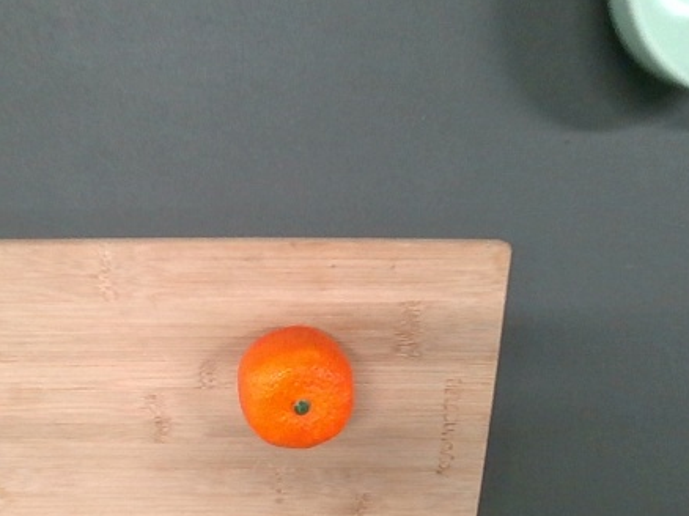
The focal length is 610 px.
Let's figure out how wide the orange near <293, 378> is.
About 0.063 m.
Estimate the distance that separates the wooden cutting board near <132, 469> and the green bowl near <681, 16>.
About 0.408 m.
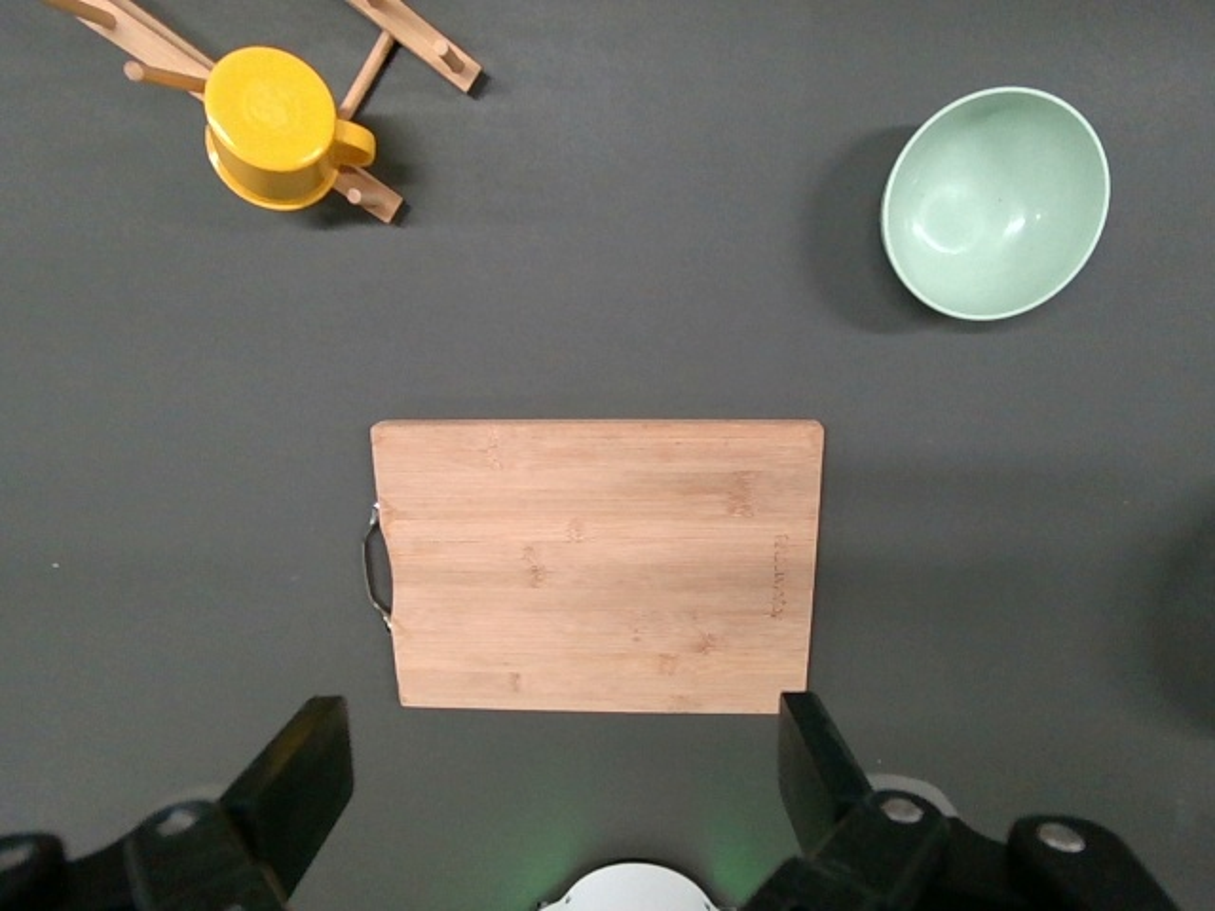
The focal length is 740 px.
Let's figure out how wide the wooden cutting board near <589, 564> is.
About 0.323 m.
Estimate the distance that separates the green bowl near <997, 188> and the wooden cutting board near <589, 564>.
About 0.384 m.
